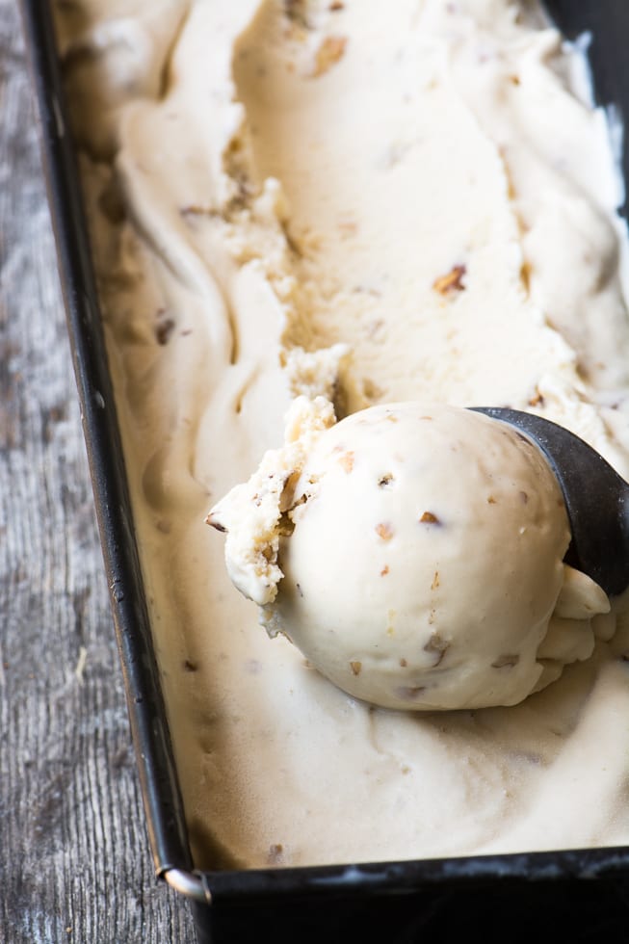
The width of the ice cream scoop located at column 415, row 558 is 2.8 in.
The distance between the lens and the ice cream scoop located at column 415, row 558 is 11.5 in.
